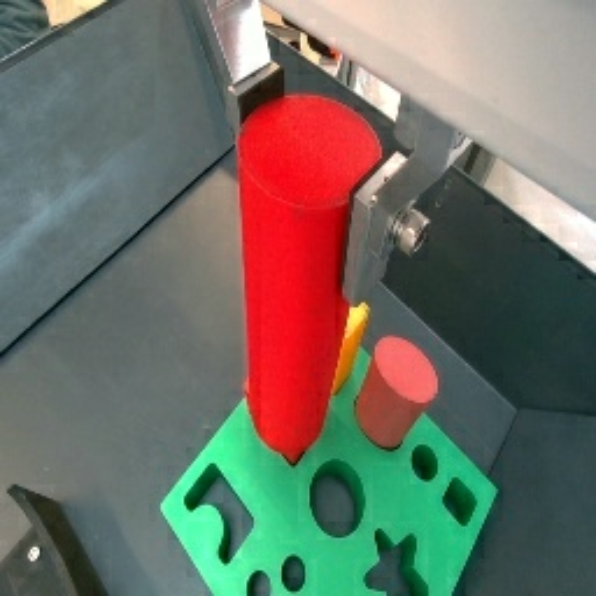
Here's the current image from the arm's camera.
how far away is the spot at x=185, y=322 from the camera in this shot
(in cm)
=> 47.2 cm.
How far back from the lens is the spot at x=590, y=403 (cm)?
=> Estimated at 36.6 cm.
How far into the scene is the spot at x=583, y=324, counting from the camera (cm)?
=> It's roughly 34.2 cm from the lens.
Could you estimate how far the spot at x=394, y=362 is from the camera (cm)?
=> The spot at x=394, y=362 sits about 29.0 cm away.
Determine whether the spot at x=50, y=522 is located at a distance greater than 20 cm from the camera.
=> Yes.
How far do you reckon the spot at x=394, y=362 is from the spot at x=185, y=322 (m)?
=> Best guess: 0.286 m.
